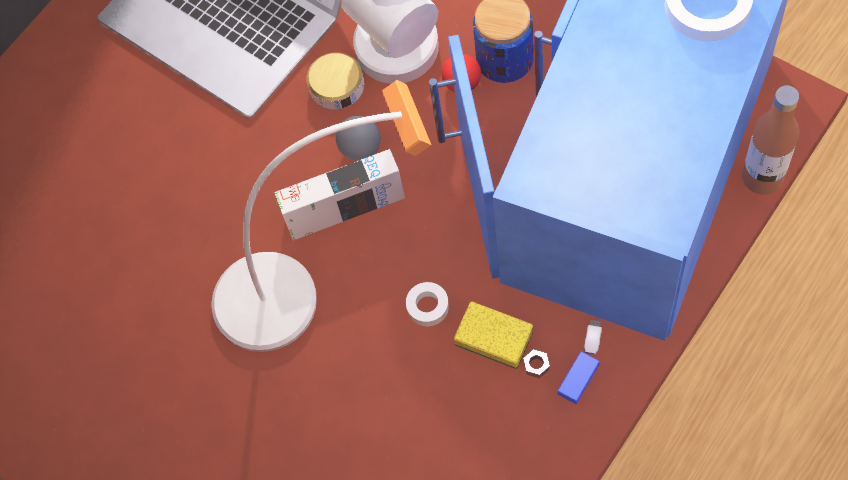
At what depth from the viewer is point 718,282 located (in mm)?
1961

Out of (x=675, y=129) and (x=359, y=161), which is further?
(x=359, y=161)

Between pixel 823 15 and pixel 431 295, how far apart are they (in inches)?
60.42

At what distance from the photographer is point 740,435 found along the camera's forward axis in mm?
2732

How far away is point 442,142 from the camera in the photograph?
202.2 centimetres

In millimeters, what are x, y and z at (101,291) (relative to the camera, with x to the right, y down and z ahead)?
(-469, 75, 2035)

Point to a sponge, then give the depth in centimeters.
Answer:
[493,335], 192.9 centimeters

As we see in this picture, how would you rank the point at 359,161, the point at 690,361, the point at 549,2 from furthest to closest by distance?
the point at 690,361
the point at 549,2
the point at 359,161

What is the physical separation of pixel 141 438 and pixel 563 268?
0.629 m

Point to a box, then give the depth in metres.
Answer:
[340,194], 1.973 metres

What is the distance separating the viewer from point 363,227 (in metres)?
2.043

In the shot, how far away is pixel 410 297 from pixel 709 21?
55.8cm

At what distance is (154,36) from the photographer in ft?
7.204

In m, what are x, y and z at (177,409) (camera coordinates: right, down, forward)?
(-0.344, 0.237, 1.951)

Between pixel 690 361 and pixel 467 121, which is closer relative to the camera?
pixel 467 121

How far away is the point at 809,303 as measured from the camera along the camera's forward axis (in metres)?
2.831

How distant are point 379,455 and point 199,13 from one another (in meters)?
0.776

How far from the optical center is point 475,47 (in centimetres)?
208.6

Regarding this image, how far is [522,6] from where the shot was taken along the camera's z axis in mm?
2032
